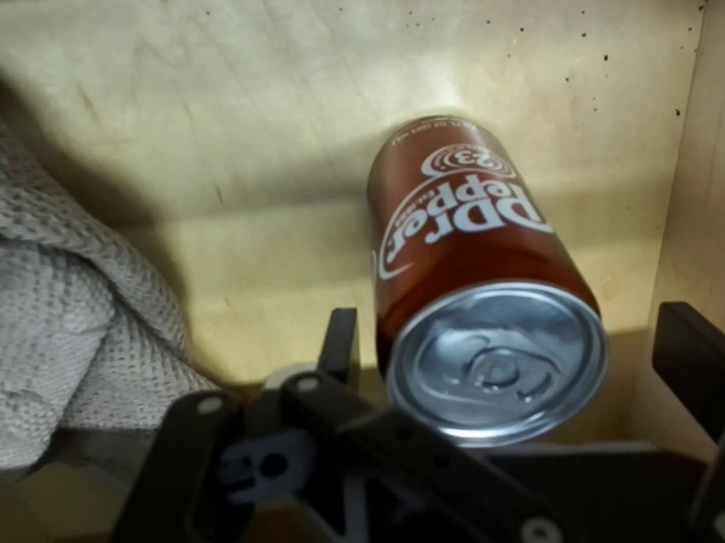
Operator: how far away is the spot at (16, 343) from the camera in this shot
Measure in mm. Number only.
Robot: 216
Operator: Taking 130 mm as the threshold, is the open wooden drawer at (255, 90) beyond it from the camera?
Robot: Yes
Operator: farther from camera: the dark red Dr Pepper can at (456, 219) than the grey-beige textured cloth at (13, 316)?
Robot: No
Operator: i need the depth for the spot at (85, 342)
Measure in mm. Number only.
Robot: 213
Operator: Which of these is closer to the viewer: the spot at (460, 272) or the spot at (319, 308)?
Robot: spot at (460, 272)
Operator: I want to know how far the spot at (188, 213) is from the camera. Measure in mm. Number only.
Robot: 221
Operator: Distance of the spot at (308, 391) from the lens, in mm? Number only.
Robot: 114
